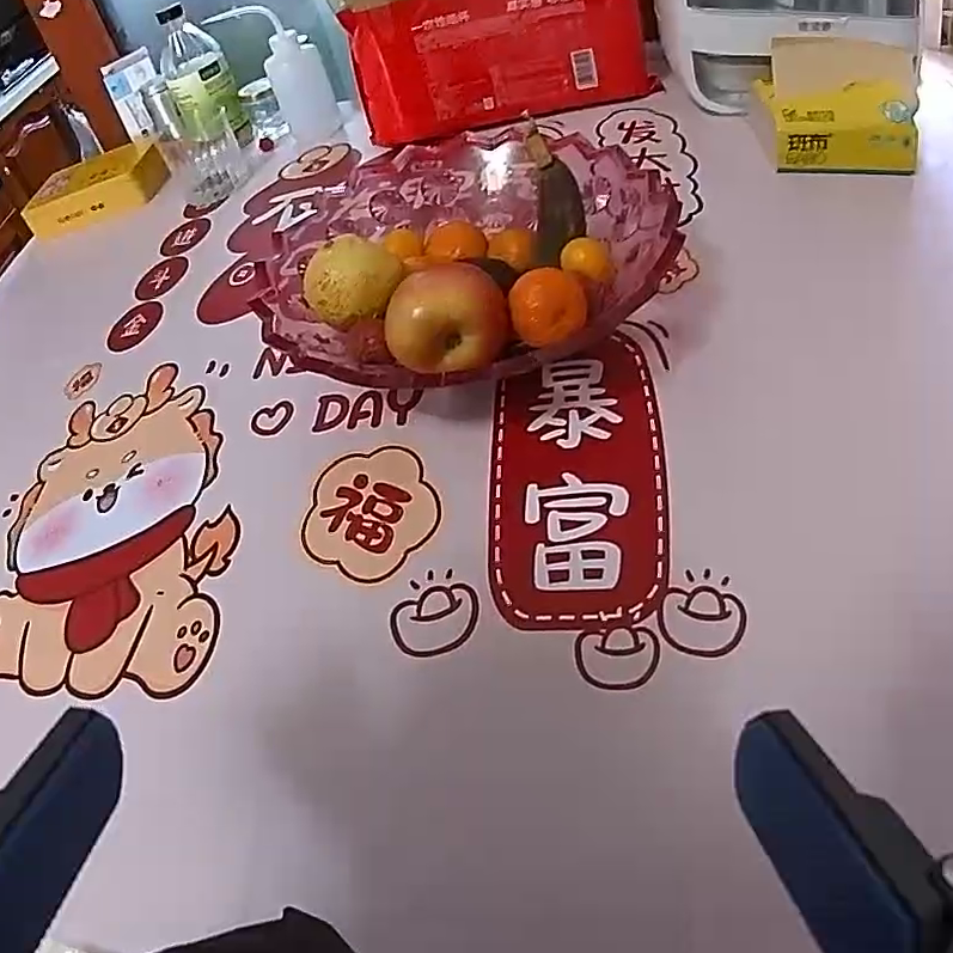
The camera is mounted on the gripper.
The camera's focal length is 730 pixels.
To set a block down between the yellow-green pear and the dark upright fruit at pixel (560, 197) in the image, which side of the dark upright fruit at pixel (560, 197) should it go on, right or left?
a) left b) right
a
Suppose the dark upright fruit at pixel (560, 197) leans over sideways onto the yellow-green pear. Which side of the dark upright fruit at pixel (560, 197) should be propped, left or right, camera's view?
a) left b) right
a
